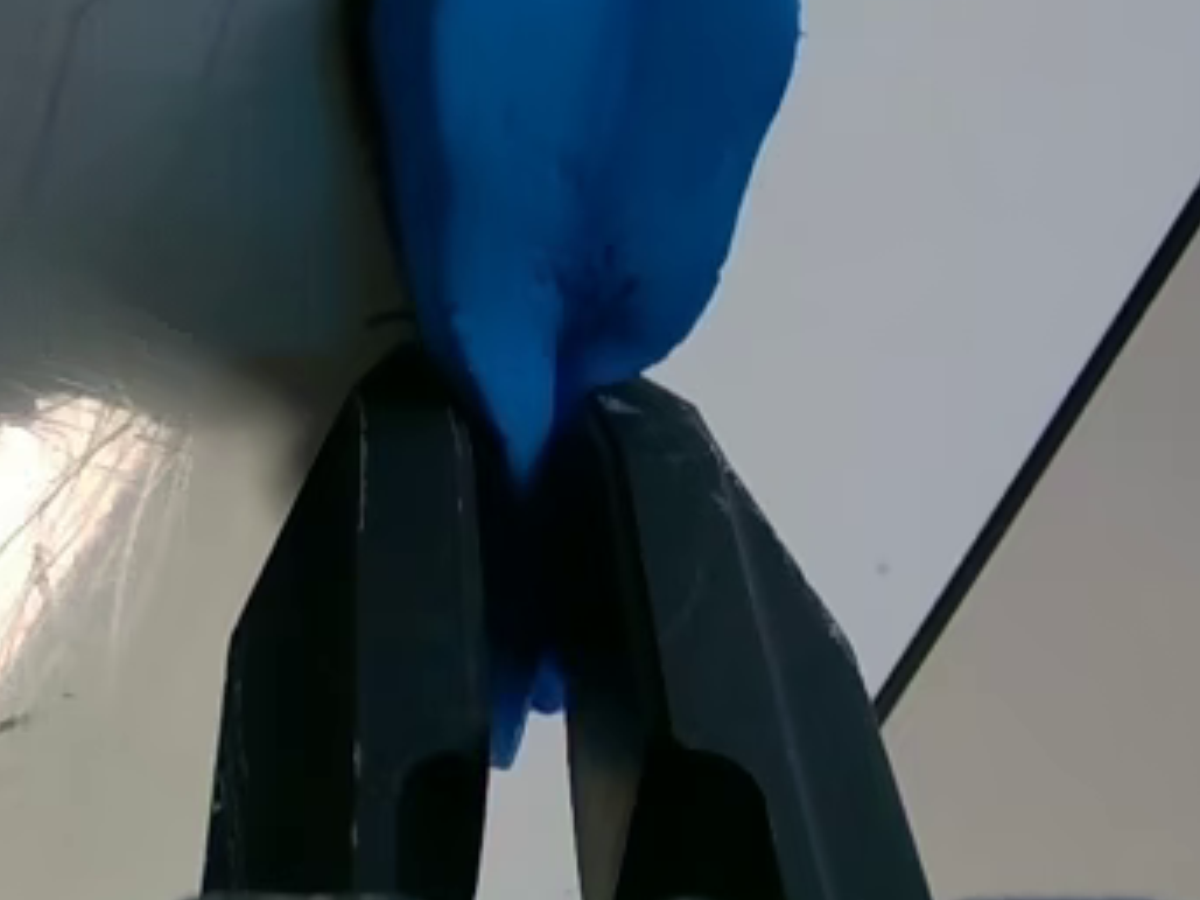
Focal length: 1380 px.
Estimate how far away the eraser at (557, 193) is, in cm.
11.5
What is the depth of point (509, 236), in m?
0.11
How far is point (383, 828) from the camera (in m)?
0.08
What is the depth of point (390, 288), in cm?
13.4
